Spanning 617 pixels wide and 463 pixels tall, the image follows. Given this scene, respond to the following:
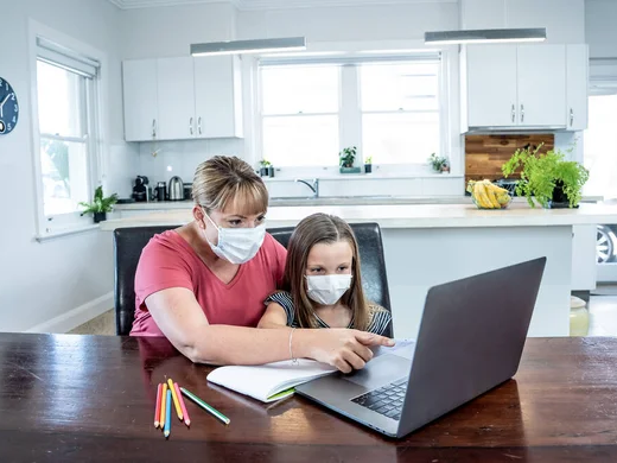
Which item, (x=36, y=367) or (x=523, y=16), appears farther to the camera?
(x=523, y=16)

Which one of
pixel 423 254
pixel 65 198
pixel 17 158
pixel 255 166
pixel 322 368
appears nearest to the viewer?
pixel 322 368

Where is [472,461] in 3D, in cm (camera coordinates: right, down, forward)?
(21, 29, 77)

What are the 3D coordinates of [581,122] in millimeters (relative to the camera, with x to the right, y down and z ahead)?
(2249, -893, 4948)

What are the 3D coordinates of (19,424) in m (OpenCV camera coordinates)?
(-0.44, 0.29, 0.93)

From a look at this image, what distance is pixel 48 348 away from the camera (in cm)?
135

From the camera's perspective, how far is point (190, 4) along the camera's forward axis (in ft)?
17.1

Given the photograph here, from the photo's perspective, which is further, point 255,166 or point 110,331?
point 255,166

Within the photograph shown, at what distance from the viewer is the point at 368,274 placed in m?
1.71

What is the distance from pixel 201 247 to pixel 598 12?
506 cm

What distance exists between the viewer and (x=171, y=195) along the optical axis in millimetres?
5261

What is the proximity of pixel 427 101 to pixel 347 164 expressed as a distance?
3.07ft

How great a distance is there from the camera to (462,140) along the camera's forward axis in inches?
210

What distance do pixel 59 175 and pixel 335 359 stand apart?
4.05 metres

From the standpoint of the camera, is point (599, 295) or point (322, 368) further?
point (599, 295)

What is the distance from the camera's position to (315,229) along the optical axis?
1465mm

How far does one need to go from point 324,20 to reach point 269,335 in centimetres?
469

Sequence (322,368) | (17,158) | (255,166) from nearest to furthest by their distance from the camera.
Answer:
(322,368), (17,158), (255,166)

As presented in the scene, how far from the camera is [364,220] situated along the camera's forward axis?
275cm

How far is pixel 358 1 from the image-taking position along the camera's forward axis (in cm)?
528

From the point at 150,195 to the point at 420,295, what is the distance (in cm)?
328

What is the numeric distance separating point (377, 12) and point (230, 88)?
1.47 m

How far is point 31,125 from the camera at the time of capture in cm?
402
